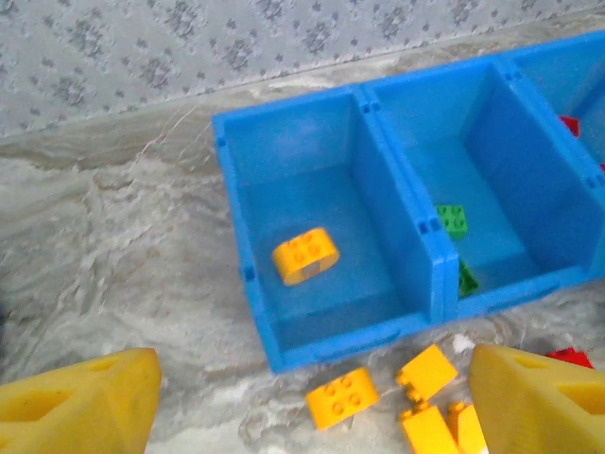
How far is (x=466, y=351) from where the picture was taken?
35.7 cm

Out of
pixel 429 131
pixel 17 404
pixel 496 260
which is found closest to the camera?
pixel 17 404

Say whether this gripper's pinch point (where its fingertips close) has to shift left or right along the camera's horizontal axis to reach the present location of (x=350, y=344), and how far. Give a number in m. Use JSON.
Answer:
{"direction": "right", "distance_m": 0.035}

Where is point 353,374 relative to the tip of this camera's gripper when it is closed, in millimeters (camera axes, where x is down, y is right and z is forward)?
(97, 40, 241)

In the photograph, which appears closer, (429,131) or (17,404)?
(17,404)

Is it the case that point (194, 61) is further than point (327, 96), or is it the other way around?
point (194, 61)

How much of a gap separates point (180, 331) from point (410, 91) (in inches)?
13.66

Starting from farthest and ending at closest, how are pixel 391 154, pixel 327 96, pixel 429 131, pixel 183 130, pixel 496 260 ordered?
pixel 183 130 → pixel 429 131 → pixel 496 260 → pixel 327 96 → pixel 391 154

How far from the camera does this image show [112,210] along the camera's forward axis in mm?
446

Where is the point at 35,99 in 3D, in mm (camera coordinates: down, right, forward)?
(-171, -364, 491)

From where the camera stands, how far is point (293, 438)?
12.92 inches

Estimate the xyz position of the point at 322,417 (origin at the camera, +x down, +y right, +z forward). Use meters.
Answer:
(0.165, 0.014, 0.321)

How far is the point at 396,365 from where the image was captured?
35.4 cm

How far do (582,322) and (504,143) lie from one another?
0.20 m

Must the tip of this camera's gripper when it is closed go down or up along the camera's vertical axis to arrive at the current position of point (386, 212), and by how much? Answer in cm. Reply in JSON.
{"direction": "up", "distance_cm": 5.0}

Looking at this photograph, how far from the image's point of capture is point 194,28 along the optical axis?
471 millimetres

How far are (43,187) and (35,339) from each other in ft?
0.64

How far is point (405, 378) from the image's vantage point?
32.2cm

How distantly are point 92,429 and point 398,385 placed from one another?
32.5cm

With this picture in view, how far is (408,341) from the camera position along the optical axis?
1.193 ft

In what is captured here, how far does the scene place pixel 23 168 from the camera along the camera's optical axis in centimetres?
48.1

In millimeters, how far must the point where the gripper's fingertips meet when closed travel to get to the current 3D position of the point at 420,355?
267

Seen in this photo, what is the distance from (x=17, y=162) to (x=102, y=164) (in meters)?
0.12

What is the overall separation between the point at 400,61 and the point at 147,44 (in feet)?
1.17

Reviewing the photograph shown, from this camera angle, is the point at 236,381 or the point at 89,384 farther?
the point at 236,381

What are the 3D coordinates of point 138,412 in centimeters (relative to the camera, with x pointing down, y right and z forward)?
(4.2, -3.8, 8.3)

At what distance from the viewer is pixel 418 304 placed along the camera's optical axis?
0.33 m
